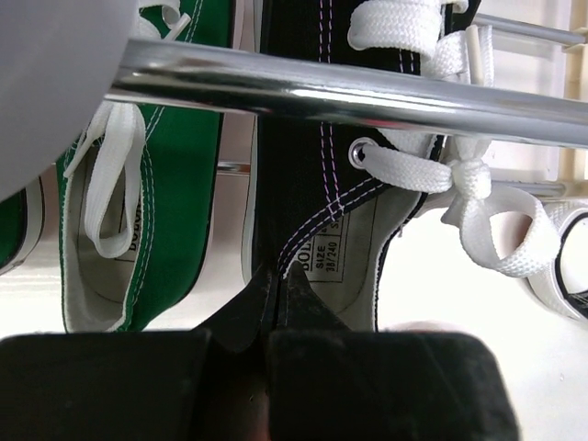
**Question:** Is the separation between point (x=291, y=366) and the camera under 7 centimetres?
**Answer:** yes

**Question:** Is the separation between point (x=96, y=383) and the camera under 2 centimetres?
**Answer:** no

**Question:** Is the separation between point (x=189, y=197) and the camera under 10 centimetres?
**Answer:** no

